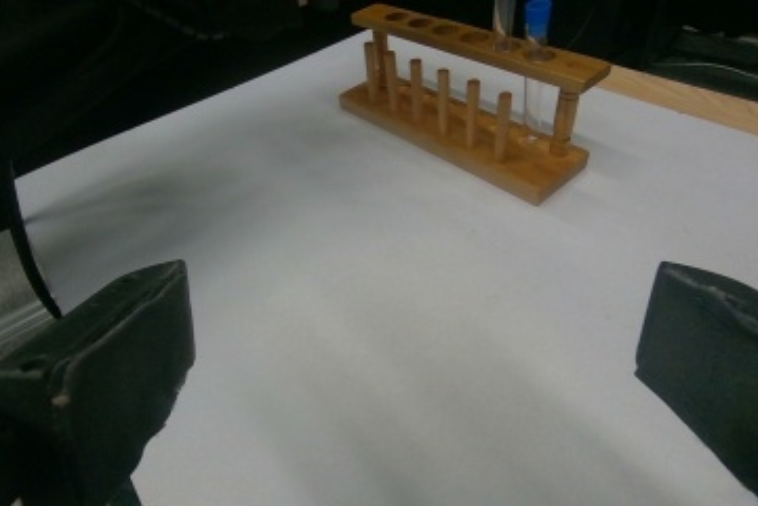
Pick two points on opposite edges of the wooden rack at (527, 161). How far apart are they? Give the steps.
Actual size ≈ 10.6 cm
Edges: (450, 161), (485, 31)
Apparent size = sqrt((485 - 450)^2 + (161 - 31)^2) = 135 px
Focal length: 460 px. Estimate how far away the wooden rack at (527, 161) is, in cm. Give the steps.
Distance = focal length * actual size / apparent size = 460 * 10.6 / 135 = 36.1 cm
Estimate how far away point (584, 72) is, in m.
0.304
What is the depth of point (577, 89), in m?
0.303
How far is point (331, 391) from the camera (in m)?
0.255
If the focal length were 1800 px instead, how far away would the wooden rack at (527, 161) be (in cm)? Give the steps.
Distance = focal length * actual size / apparent size = 1800 * 10.6 / 135 = 141.3 cm
